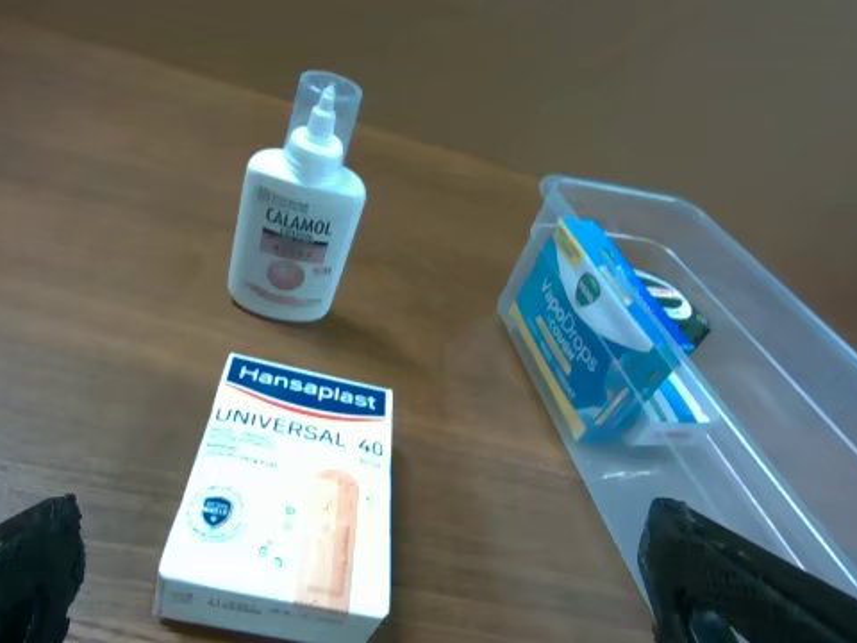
Q1. How far does the white Hansaplast box near <275, 568> sit from the gripper fingertips?
A1. 12.4 cm

Q2. How far does the bottle near <302, 193> sit from the gripper fingertips?
A2. 21.7 cm

Q3. How far does the container near <806, 470> sit from the gripper fingertips?
A3. 31.5 cm

